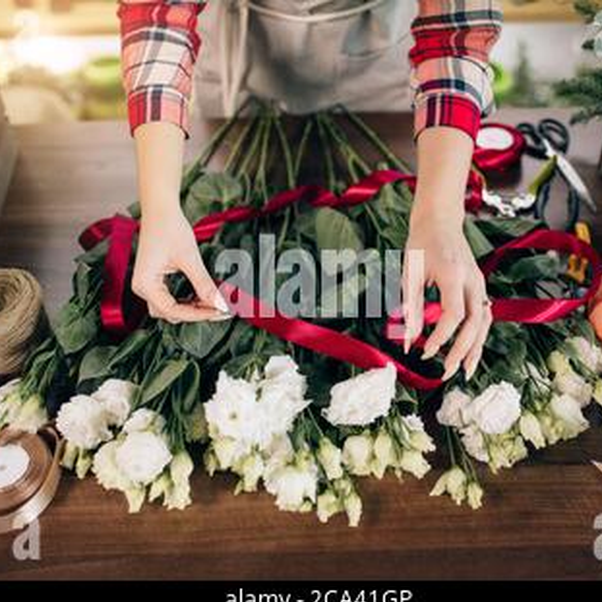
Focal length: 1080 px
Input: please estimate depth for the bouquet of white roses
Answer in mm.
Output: about 869mm
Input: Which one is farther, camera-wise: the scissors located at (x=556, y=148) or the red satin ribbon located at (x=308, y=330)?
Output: the scissors
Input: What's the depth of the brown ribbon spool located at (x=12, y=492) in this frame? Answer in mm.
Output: about 897mm
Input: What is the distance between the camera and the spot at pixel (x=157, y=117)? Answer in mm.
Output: about 925mm
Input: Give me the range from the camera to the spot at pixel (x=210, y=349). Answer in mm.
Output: about 921mm
